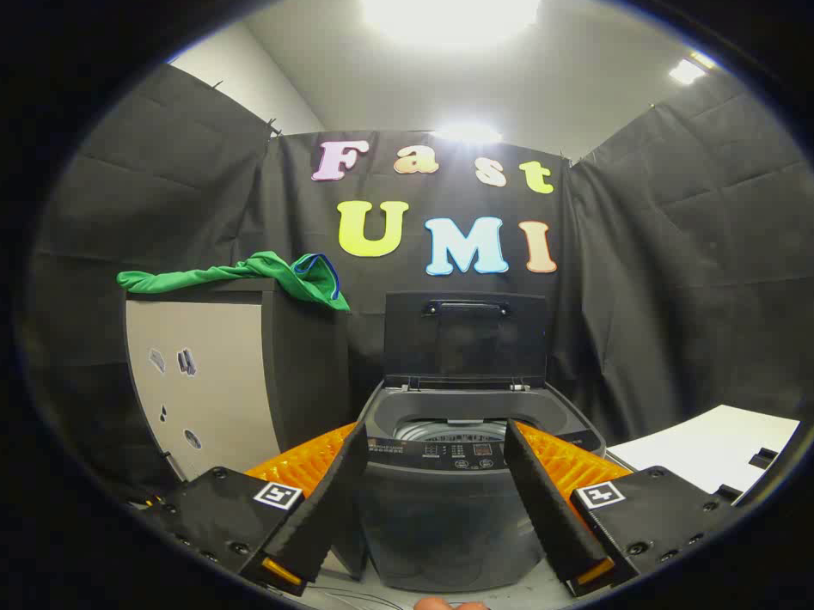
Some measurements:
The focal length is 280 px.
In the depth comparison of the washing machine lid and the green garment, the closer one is the green garment.
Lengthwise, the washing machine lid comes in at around 33.9 centimetres.
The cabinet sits 25.8 centimetres from the camera.
